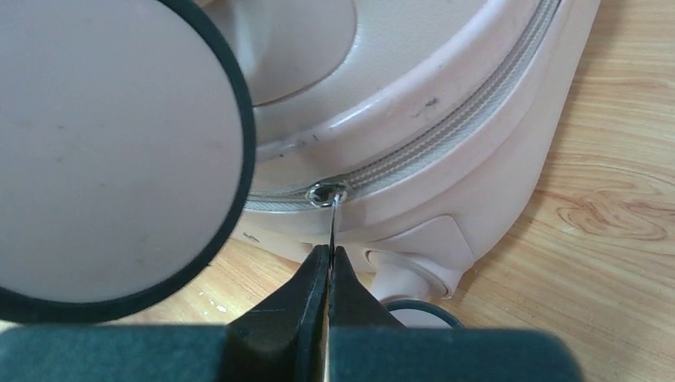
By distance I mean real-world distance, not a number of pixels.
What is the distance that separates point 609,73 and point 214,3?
0.822 feet

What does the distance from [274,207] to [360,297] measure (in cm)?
5.7

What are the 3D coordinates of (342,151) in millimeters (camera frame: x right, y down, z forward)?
(1, -11, 117)

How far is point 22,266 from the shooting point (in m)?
0.06

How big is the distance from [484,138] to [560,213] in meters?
0.11

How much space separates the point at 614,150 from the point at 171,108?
0.23m

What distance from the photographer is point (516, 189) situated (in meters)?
0.17

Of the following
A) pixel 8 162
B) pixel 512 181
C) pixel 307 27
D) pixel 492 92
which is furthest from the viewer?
pixel 512 181

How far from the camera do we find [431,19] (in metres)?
0.10

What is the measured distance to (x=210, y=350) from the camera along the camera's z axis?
3.3 centimetres

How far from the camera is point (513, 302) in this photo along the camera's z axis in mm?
197

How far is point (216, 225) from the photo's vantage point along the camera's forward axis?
7.9cm

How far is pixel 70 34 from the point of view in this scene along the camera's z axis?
0.209 ft

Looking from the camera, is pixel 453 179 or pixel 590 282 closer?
pixel 453 179

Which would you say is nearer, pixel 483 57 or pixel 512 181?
pixel 483 57

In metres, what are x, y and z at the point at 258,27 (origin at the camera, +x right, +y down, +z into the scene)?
(-0.017, -0.036, 0.093)

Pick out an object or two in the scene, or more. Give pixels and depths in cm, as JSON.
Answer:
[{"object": "wheel", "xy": [74, 146], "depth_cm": 6.6}, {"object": "slider", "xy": [326, 193], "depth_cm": 13.3}]

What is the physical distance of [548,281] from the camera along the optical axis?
195 millimetres
